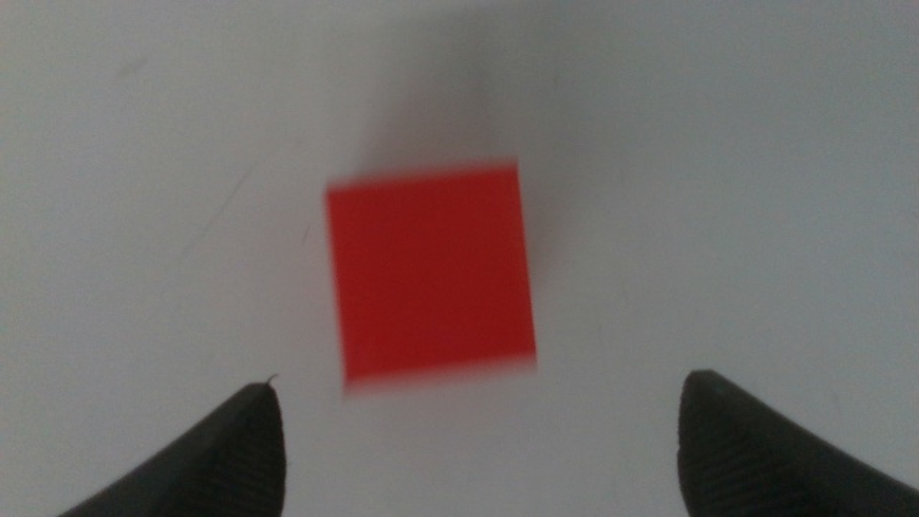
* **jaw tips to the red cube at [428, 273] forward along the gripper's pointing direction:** 5 cm.
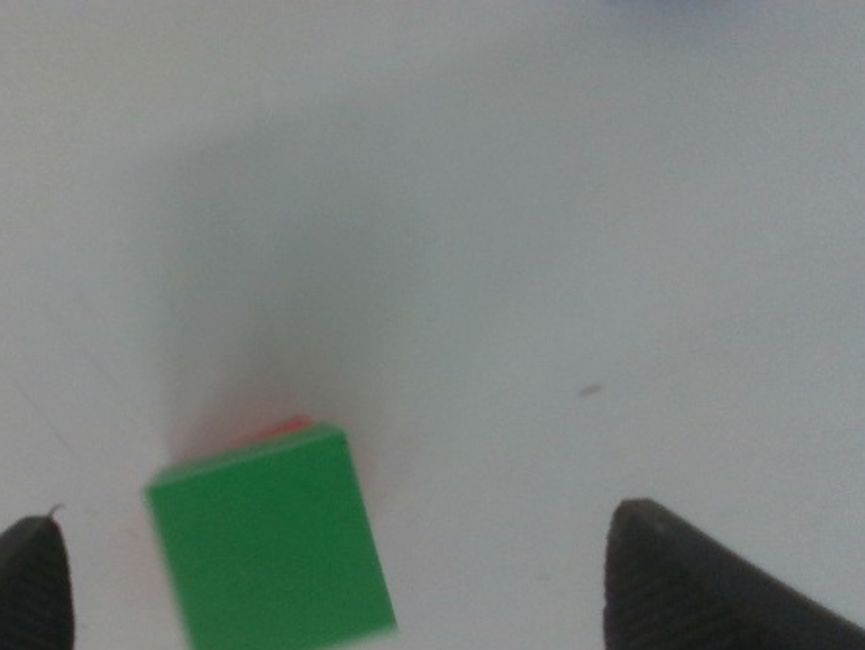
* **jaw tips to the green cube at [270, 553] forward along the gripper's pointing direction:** 7 cm.
